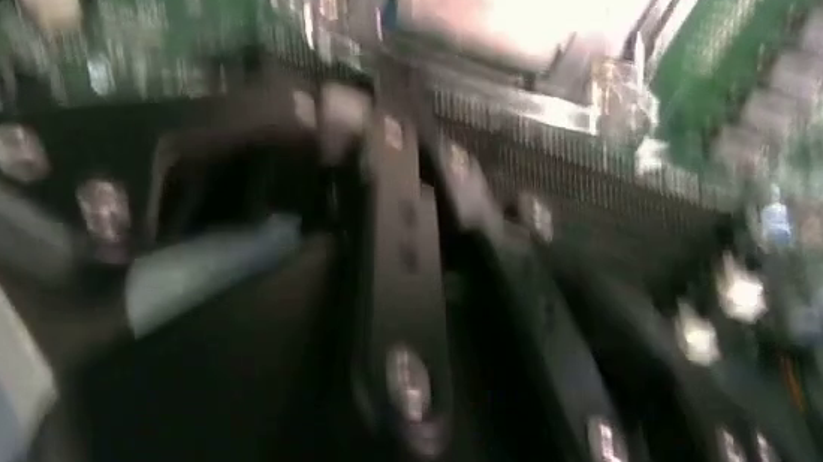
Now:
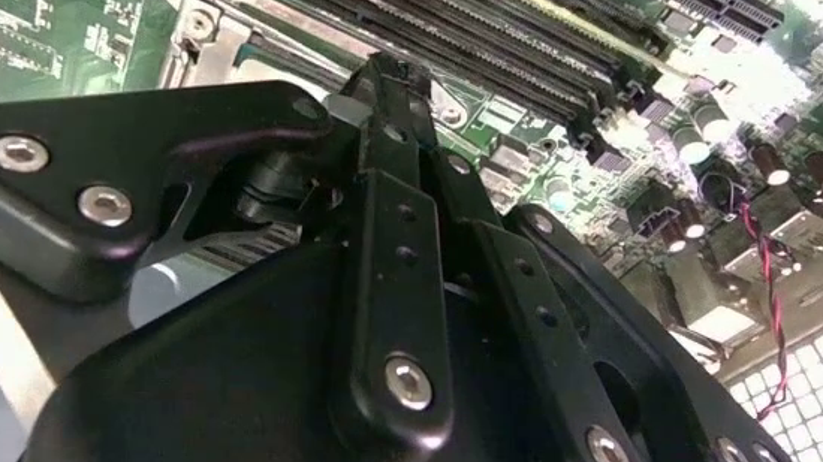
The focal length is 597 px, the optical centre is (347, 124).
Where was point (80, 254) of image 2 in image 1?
on the gripper
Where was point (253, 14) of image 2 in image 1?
out of view
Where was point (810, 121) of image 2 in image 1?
out of view
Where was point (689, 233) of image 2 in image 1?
out of view
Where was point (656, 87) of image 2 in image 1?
out of view
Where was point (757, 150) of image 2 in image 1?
out of view
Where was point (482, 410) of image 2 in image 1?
on the gripper
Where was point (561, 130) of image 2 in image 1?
out of view
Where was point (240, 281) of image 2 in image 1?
on the gripper
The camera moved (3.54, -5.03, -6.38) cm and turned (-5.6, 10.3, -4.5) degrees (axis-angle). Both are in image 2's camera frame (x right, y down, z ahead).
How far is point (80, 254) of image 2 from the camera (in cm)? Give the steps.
In image 1: it moves with the camera, so can't triangulate
Depth by eye ≈ 6.4 cm
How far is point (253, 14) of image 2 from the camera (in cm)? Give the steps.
In image 1: out of view, so can't triangulate
Depth by eye ≈ 17.5 cm
